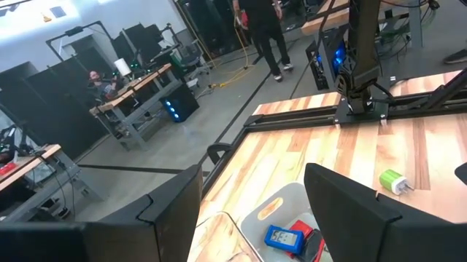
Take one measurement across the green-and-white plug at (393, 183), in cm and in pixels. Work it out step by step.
Real size ≈ 3.7 cm
Edge pixels: (389, 191), (400, 174)
Apparent size = √((400 - 389)² + (191 - 174)²) = 20 px
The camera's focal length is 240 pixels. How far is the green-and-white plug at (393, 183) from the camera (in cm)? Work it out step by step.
Distance from the camera = focal length · real size / apparent size = 240 · 3.7 / 20 = 44.4 cm
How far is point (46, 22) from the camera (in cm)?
397.7
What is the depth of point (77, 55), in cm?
422.9
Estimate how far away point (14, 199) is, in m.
2.62
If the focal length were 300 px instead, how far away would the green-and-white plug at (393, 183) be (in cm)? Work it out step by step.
Distance from the camera = focal length · real size / apparent size = 300 · 3.7 / 20 = 55.5 cm
